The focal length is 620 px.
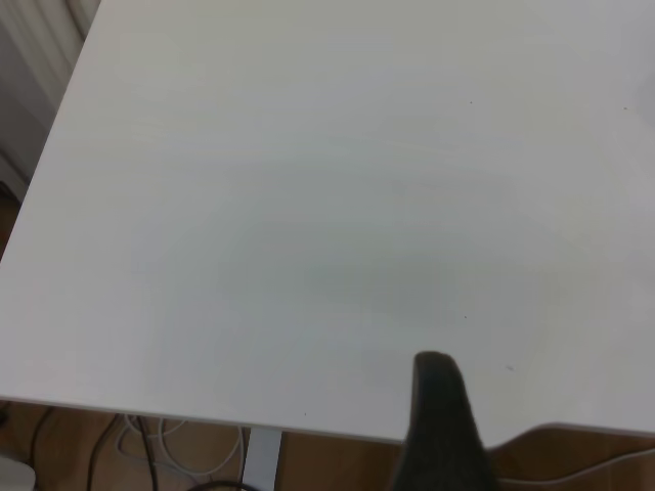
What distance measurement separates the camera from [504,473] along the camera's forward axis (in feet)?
4.330

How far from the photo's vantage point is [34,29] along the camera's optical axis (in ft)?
2.976

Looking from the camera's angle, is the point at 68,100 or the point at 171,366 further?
the point at 68,100

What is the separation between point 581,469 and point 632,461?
10.9 centimetres

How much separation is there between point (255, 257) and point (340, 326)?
0.096 metres

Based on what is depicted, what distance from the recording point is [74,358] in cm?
49.5

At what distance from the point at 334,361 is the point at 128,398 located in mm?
158

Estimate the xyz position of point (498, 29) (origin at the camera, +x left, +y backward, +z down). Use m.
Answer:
(-0.164, -0.632, -0.225)

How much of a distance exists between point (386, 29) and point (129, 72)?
261 millimetres

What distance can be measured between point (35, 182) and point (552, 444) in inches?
45.76

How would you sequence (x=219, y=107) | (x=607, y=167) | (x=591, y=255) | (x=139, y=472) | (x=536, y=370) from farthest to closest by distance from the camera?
(x=139, y=472), (x=219, y=107), (x=607, y=167), (x=591, y=255), (x=536, y=370)

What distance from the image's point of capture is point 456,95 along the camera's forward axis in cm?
59.7

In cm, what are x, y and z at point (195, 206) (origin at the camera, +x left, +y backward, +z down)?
(12.3, -55.5, -4.2)

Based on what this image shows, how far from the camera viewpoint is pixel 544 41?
0.622 m

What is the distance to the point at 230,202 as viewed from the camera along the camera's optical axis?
0.555 metres

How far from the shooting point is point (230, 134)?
0.589 m

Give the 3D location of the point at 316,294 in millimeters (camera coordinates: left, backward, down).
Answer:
(15, -512, 34)

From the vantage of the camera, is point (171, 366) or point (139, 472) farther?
point (139, 472)

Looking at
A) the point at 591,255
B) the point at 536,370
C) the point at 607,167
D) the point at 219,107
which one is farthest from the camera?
the point at 219,107

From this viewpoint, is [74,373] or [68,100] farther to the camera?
[68,100]

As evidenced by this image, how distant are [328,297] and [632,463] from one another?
109.9 centimetres

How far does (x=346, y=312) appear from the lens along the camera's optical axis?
1.650 feet

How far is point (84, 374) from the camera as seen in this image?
1.601 feet
